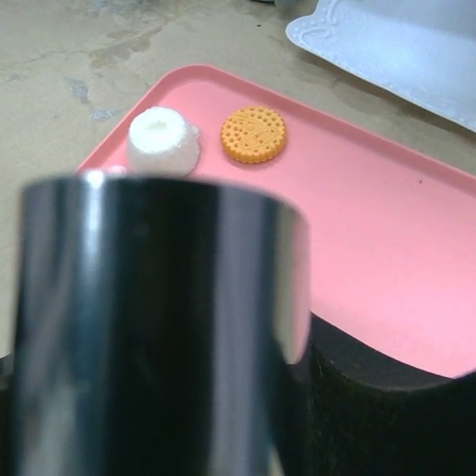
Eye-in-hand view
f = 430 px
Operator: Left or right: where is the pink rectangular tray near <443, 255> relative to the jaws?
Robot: right
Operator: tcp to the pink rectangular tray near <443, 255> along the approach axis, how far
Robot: 8.0 centimeters
